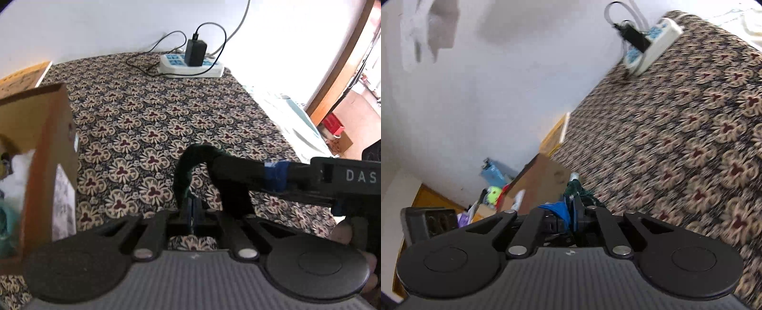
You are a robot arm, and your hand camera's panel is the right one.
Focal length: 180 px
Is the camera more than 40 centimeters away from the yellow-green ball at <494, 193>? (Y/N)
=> Y
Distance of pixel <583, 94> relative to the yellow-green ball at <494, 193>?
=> about 80.0 centimeters
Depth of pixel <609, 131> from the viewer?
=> about 36.9 centimeters
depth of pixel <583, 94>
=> about 66.4 centimeters
